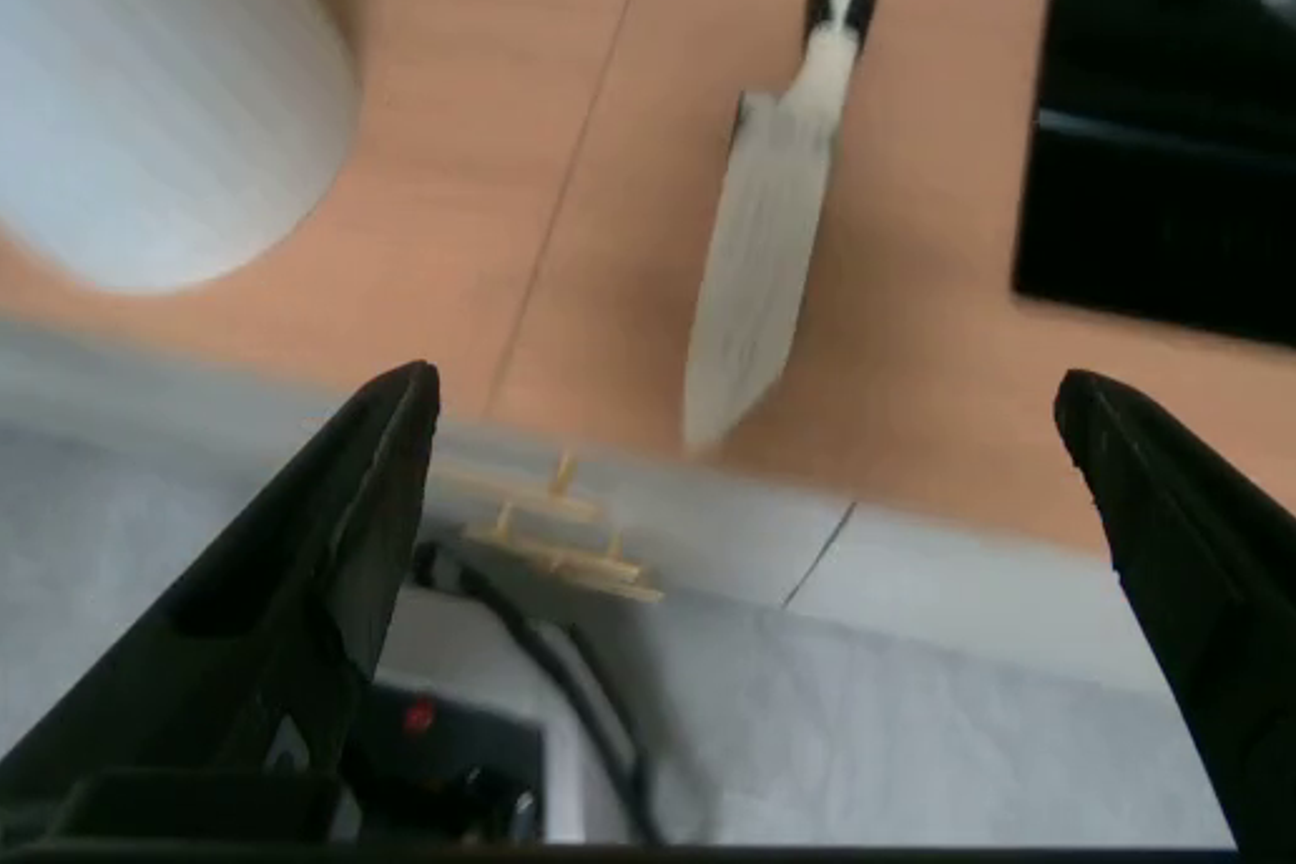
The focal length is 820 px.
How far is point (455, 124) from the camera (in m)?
0.387
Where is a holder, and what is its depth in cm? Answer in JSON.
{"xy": [121, 111], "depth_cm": 27.1}
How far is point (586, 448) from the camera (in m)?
0.336
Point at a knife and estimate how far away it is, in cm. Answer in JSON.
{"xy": [769, 259], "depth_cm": 34.5}
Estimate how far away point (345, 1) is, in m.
0.410
